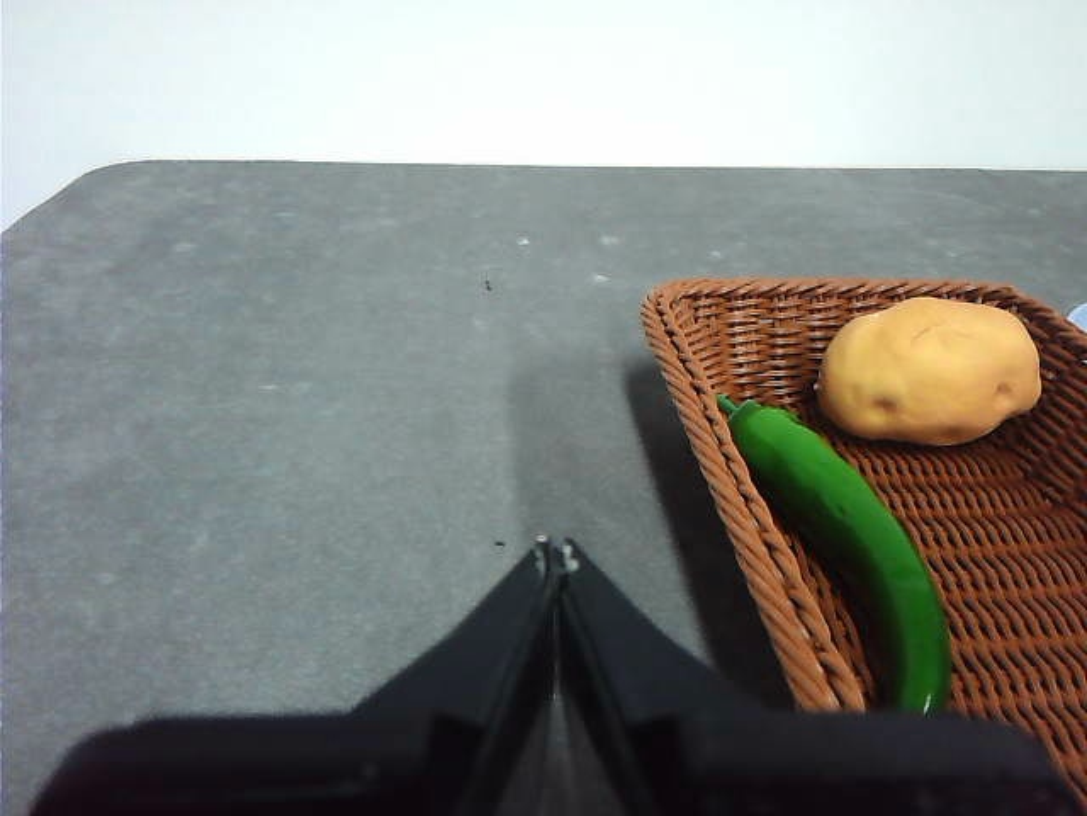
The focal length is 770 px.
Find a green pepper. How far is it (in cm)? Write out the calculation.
Location: (827, 502)
Edges: (771, 408), (945, 697)
Apparent size = sqrt((945 - 771)**2 + (697 - 408)**2) = 337 px
Real size ~ 12.4 cm
Distance = focal length * real size / apparent size = 770 * 12.4 / 337 = 28.3 cm
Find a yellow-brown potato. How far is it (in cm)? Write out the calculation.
Location: (926, 369)
Edges: (923, 443), (938, 299)
Apparent size = sqrt((938 - 923)**2 + (443 - 299)**2) = 145 px
Real size ~ 6.3 cm
Distance = focal length * real size / apparent size = 770 * 6.3 / 145 = 33.5 cm
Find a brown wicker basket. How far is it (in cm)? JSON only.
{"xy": [991, 509], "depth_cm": 31.4}
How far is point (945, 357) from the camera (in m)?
0.31
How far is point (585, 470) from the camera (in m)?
0.34
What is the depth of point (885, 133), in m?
0.78
